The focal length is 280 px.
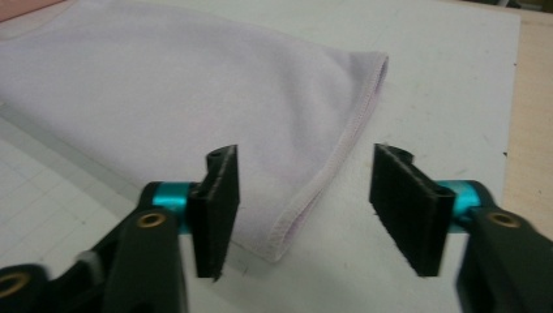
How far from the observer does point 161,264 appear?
0.054 metres

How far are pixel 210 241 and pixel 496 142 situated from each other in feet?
0.678

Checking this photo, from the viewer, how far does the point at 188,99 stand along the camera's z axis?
233 mm

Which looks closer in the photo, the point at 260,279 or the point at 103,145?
the point at 260,279

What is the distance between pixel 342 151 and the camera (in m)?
0.189

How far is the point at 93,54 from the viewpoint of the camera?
0.292 m

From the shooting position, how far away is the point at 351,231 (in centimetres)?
15.0

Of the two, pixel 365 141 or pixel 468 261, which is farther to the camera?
pixel 365 141

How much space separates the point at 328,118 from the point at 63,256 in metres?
0.182

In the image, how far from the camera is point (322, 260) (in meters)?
0.141

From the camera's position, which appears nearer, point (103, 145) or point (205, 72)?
point (103, 145)

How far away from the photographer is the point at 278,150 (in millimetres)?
191

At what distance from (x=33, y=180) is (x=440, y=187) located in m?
0.226

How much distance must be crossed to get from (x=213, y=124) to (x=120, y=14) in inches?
10.38

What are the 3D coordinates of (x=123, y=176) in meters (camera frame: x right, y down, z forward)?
(-0.098, 0.013, 0.181)

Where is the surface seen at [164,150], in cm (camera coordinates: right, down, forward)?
(-7.7, -0.4, 19.5)

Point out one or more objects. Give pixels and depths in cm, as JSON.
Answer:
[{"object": "stitched hem", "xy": [339, 157], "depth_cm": 18.6}]

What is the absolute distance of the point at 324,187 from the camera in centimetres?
17.0
